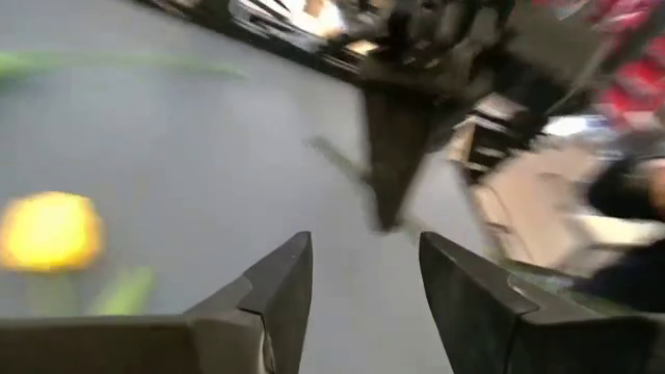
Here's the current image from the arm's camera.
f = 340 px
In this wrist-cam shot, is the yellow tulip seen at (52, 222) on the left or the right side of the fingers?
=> left
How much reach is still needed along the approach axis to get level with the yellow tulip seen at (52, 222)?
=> around 60 millimetres
